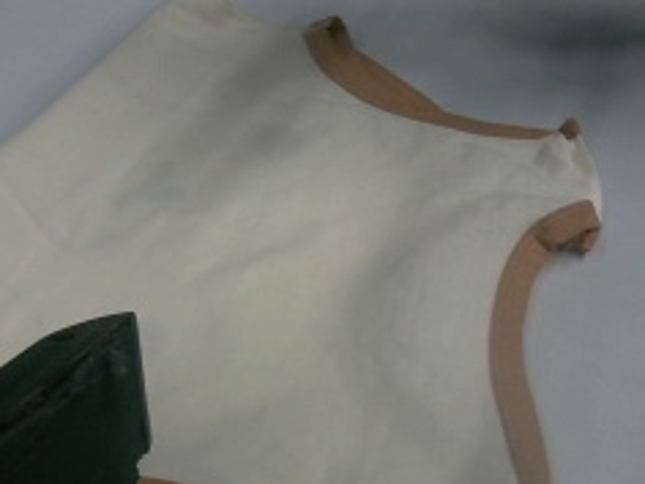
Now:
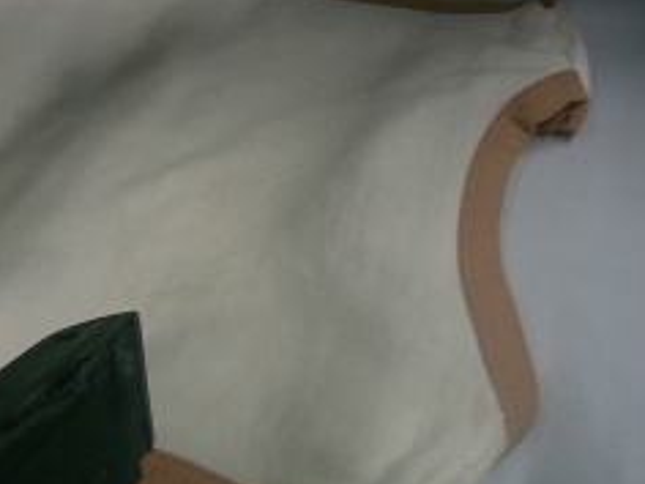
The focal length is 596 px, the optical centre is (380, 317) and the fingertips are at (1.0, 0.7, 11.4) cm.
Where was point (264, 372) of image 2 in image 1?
[330, 446]
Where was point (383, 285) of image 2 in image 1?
[429, 380]
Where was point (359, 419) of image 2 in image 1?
out of view
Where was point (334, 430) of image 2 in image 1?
out of view
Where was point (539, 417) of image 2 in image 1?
out of view
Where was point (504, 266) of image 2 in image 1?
[526, 368]
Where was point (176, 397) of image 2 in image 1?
[259, 463]
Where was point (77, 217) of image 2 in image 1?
[171, 299]
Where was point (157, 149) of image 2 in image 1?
[234, 243]
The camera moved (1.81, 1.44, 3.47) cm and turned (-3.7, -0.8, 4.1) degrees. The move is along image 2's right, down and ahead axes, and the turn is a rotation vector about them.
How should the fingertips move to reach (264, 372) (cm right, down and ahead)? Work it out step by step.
In image 1: (330, 446)
Lens distortion: small
Without the rotation = (330, 446) rotated by (3.7, 0.8, -4.1) degrees = (347, 409)
Shift in x = 347 - 264 = 83 px
Pixels from centre = 347 - 380 = -33 px
Depth = (focal length * move right - pixels from centre * move ahead) / shift = (596 * 1.81 - (-33) * 3.47) / 83 = (1078.76 - (-114.51)) / 83 = 1193.27 / 83 = 14.4 cm
Right of the camera = (x - centre x) * depth / focal length = (264 - 380) * 14.4 / 596 = -2.8 cm
Down from the camera = (y - centre y) * depth / focal length = (372 - 317) * 14.4 / 596 = 1.3 cm
Offset = (right, down, depth) - fingertips = (-2.8, 1.3, 14.4) - (1.0, 0.7, 11.4) = (-3.8, 0.6, 3.0) cm
Between the fingers? no
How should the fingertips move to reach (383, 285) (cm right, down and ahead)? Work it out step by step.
In image 1: (429, 380)
Lens distortion: small
Without the rotation = (429, 380) rotated by (3.7, 0.8, -4.1) degrees = (440, 337)
Shift in x = 440 - 383 = 57 px
Pixels from centre = 440 - 380 = 60 px
Depth = (focal length * move right - pixels from centre * move ahead) / shift = (596 * 1.81 - 60 * 3.47) / 57 = (1078.76 - 208.2) / 57 = 870.56 / 57 = 15.3 cm
Right of the camera = (x - centre x) * depth / focal length = (383 - 380) * 15.3 / 596 = 0.1 cm
Down from the camera = (y - centre y) * depth / focal length = (285 - 317) * 15.3 / 596 = -0.8 cm
Offset = (right, down, depth) - fingertips = (0.1, -0.8, 15.3) - (1.0, 0.7, 11.4) = (-0.9, -1.5, 3.9) cm
Between the fingers? no
